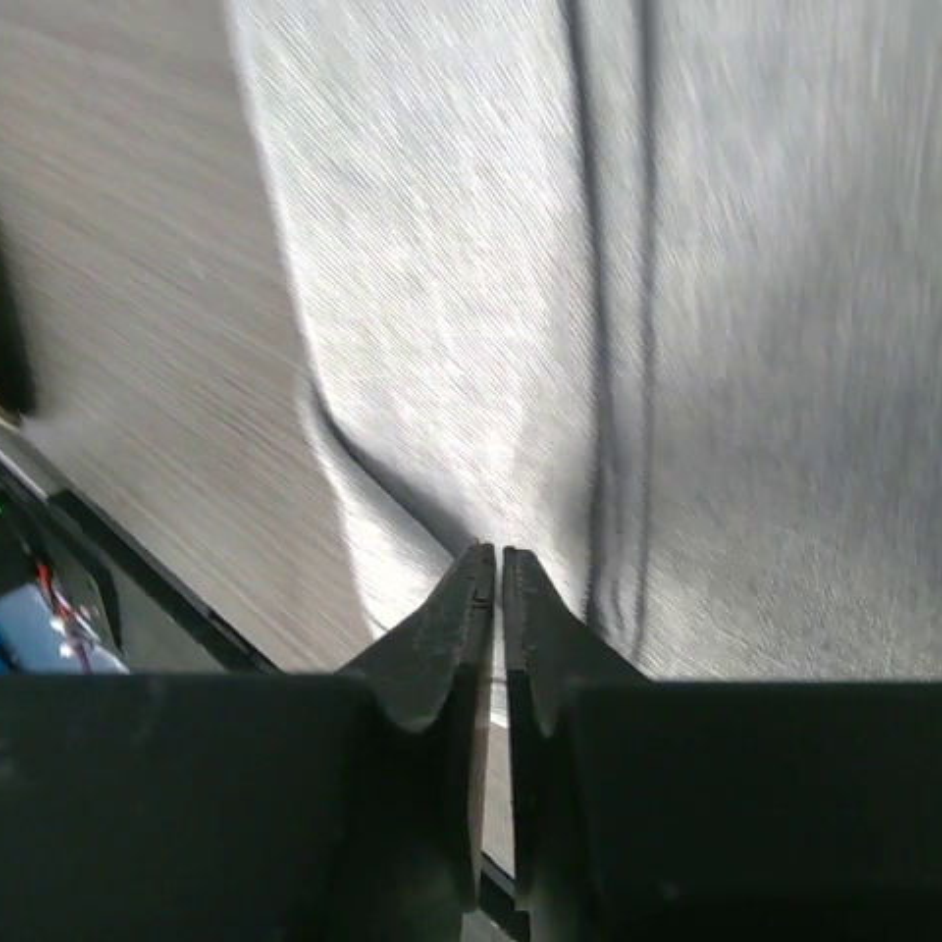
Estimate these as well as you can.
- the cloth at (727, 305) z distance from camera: 5 in.
